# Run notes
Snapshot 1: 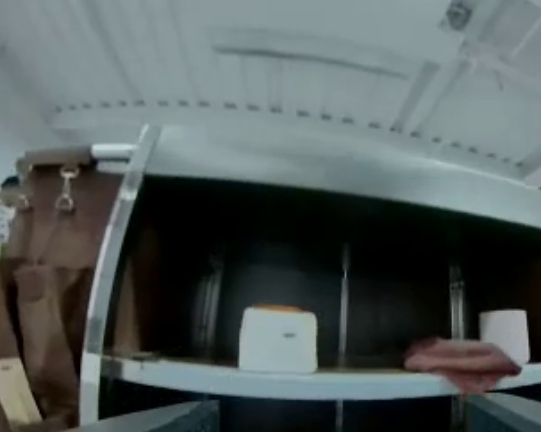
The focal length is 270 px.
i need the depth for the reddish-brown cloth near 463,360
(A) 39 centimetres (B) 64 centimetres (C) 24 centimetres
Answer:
C
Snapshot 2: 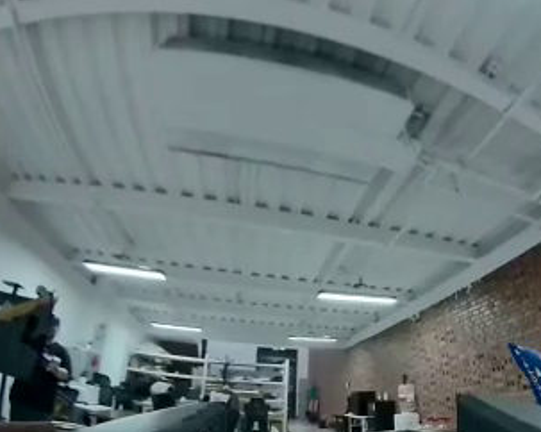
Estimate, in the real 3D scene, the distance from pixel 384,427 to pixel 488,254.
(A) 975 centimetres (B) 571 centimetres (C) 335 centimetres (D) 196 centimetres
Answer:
C
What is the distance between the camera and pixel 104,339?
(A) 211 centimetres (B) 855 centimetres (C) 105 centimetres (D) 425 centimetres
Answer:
D
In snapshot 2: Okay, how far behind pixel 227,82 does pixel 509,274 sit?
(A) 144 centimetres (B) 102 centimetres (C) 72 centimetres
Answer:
C
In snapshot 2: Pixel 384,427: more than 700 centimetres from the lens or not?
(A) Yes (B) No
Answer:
B
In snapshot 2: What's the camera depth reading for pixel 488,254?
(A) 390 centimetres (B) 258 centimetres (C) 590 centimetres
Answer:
B
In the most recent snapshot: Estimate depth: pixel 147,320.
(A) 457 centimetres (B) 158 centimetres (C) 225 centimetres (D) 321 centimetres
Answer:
A
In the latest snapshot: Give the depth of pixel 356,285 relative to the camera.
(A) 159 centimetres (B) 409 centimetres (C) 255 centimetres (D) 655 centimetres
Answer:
B
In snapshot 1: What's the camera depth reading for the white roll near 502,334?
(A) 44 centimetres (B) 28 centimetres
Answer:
B
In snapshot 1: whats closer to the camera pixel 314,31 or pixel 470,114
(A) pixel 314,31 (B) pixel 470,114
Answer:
A
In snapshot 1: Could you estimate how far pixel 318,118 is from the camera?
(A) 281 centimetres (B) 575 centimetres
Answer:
A
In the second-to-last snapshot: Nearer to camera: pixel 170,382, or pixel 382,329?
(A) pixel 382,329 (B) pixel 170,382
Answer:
B
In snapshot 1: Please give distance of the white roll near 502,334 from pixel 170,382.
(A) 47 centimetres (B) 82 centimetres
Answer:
A
